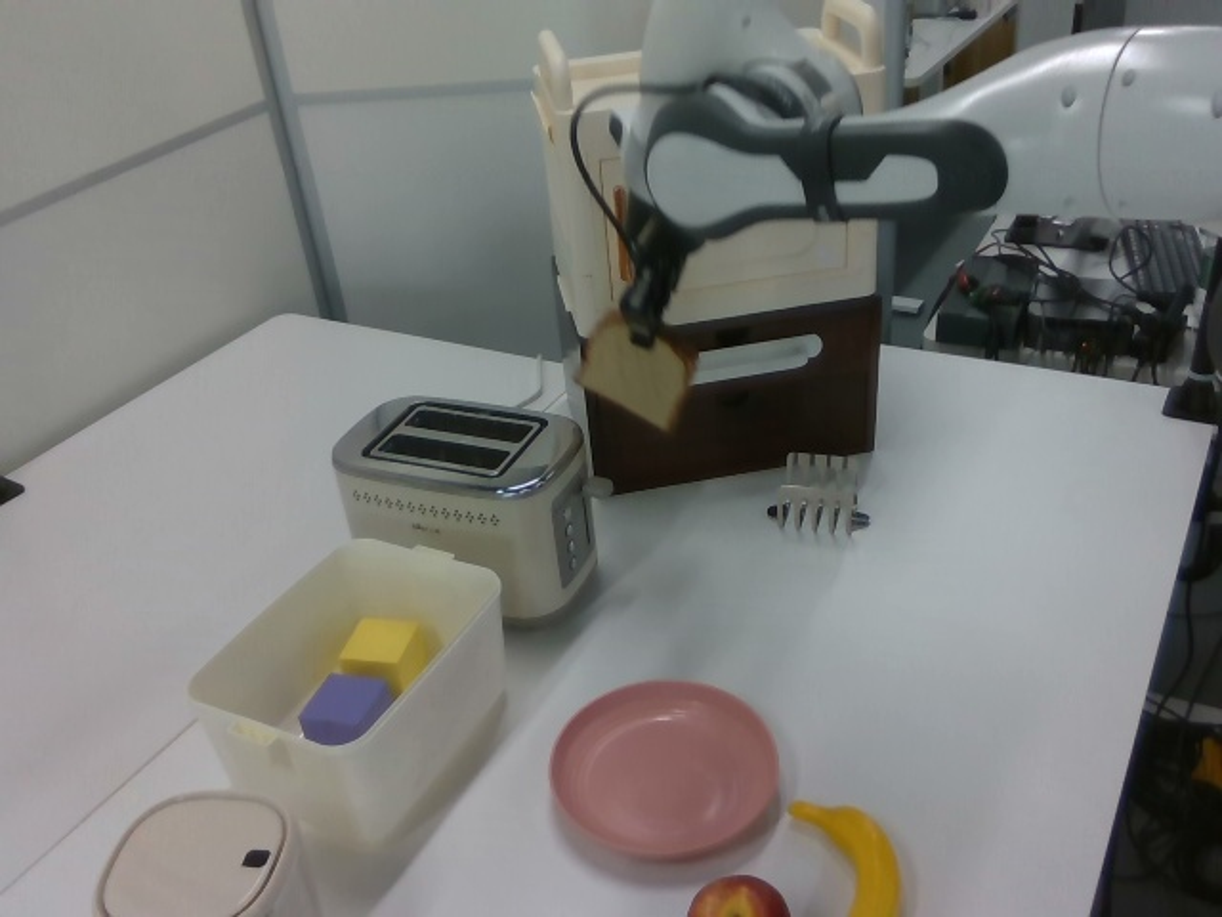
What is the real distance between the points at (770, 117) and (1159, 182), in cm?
25.7
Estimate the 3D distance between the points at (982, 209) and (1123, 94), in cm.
10.1
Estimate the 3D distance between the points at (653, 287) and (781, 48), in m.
0.249
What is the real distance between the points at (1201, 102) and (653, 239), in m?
0.457
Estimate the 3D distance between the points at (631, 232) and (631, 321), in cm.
9.2
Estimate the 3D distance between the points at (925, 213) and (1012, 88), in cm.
8.6
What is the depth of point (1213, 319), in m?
0.616
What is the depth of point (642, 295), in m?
1.008
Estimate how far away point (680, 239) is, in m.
0.981
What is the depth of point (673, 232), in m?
0.974
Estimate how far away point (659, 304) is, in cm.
105.2
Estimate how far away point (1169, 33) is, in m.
0.650
